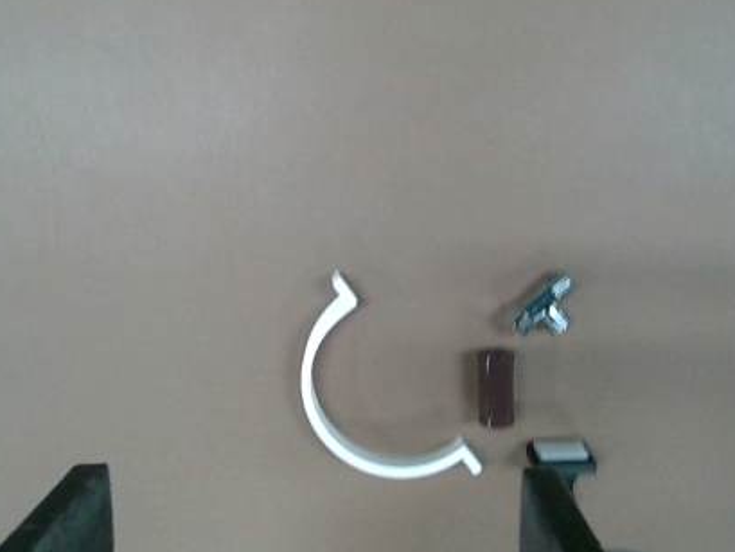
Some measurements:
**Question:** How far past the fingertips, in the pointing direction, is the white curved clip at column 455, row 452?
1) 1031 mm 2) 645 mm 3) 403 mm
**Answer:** 3)

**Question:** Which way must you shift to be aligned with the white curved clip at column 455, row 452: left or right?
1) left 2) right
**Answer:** 2)

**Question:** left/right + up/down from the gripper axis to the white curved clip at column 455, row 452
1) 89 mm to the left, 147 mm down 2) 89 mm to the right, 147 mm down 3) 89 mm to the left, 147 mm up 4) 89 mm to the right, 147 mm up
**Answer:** 2)

